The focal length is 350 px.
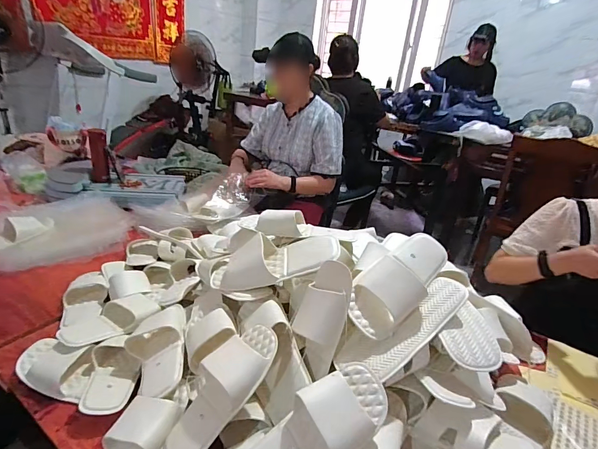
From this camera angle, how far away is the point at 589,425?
0.703 metres

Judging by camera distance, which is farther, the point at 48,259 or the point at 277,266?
the point at 48,259

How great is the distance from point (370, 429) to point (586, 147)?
5.889ft

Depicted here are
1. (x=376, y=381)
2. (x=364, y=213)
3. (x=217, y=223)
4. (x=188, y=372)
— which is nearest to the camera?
(x=376, y=381)

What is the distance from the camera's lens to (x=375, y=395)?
0.517 metres

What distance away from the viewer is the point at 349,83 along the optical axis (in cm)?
204.2

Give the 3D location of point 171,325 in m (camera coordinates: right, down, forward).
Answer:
(-0.255, 0.202, 0.699)

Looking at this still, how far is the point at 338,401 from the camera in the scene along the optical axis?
49.0 centimetres

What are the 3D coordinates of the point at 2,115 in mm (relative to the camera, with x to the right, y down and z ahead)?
(-1879, -691, 2217)

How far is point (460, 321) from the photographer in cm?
62.1

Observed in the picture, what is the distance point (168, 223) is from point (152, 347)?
613 mm

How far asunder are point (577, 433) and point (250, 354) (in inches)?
26.28

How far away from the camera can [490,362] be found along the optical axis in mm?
557

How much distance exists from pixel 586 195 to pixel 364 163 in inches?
46.25

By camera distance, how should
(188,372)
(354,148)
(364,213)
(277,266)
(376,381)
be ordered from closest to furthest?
(376,381), (188,372), (277,266), (354,148), (364,213)

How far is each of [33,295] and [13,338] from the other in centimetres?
12.3

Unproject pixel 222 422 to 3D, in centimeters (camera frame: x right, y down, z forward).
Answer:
(-11.2, 29.1, 51.4)

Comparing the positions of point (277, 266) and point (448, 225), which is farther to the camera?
point (448, 225)

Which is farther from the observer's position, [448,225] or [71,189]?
[448,225]

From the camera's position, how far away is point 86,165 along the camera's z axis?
152.7cm

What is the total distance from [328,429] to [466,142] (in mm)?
2092

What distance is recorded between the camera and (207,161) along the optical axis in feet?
8.462

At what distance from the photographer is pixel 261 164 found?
5.474 feet
